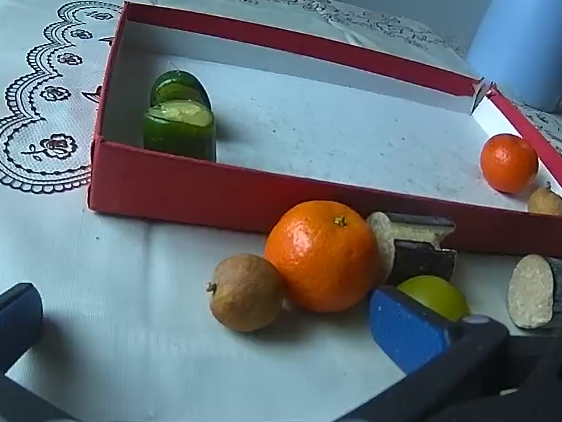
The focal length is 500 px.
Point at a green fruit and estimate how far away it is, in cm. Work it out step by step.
Position in the image: (174, 83)
Opposite edges: (152, 87), (204, 89)
Apparent size = sqrt((204 - 152)**2 + (89 - 87)**2) = 52 px
Physical size ~ 2.6 cm
Distance from the camera = focal length * physical size / apparent size = 500 * 2.6 / 52 = 25.0 cm
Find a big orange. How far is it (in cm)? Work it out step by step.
Position in the image: (322, 246)
Opposite edges: (296, 205), (353, 305)
Apparent size = sqrt((353 - 296)**2 + (305 - 205)**2) = 115 px
Physical size ~ 4.2 cm
Distance from the camera = focal length * physical size / apparent size = 500 * 4.2 / 115 = 18.3 cm
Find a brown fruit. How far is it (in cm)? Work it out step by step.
Position in the image: (245, 288)
Opposite edges: (207, 292), (284, 292)
Apparent size = 284 - 207 = 77 px
Physical size ~ 2.5 cm
Distance from the camera = focal length * physical size / apparent size = 500 * 2.5 / 77 = 16.2 cm
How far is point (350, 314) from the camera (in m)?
0.181
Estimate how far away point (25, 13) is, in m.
0.369
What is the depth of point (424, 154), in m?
0.314
